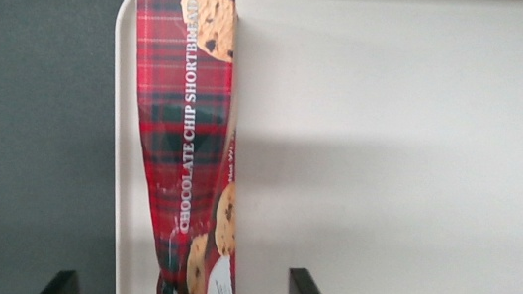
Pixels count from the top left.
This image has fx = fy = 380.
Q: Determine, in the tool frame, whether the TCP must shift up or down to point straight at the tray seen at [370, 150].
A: Move up.
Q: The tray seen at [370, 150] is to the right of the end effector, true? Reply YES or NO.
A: YES
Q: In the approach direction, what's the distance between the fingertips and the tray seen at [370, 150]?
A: Estimated 52 millimetres.
